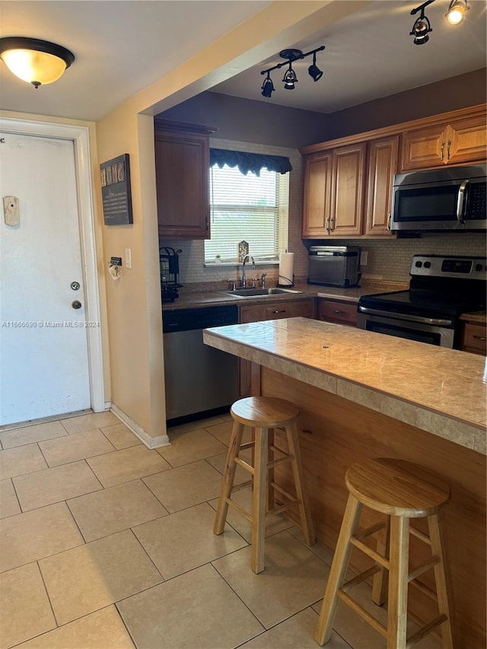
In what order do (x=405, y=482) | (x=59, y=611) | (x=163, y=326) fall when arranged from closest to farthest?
(x=405, y=482), (x=59, y=611), (x=163, y=326)

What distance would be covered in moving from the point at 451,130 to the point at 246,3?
6.83 feet

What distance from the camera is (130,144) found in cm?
280

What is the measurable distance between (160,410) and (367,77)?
2897 mm

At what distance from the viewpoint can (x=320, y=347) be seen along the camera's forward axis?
6.23 feet

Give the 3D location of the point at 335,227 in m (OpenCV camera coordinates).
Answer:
(0.84, -0.89, 4.03)

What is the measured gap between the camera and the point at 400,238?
3.69 metres

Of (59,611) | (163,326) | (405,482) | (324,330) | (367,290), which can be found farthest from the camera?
(367,290)

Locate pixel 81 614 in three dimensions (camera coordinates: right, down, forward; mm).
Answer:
(-629, 1123, 1714)

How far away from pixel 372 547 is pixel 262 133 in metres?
3.47

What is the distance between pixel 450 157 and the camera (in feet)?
10.2

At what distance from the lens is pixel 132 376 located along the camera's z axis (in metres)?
3.25

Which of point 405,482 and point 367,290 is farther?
point 367,290

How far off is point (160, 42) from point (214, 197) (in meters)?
2.02

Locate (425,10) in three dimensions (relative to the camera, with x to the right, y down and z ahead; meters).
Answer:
(0.96, -1.66, 2.34)

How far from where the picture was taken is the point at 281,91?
3.67 metres

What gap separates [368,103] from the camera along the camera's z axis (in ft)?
13.0

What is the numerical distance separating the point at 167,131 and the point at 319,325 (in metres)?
1.87

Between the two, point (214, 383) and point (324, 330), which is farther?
point (214, 383)

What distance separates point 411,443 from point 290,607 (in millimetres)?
811

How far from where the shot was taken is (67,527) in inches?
87.9

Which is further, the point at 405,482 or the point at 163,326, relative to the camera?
the point at 163,326

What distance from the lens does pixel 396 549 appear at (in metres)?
1.32
